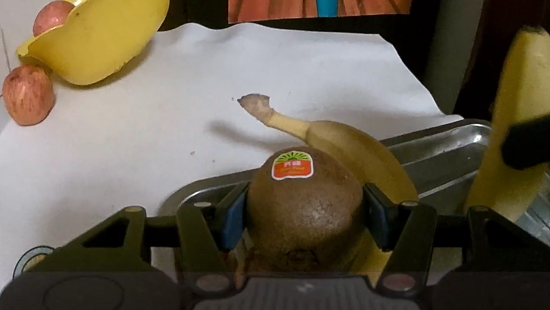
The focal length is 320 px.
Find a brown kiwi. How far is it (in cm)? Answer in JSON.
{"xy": [304, 209], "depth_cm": 11.7}
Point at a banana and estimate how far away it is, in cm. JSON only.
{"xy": [530, 87], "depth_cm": 10.2}
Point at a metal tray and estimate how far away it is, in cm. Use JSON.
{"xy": [442, 159], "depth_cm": 24.7}
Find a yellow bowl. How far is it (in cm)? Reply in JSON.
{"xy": [121, 4], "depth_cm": 25.4}
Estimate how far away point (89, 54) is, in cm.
26.1
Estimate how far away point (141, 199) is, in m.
0.20
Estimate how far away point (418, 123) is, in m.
0.30
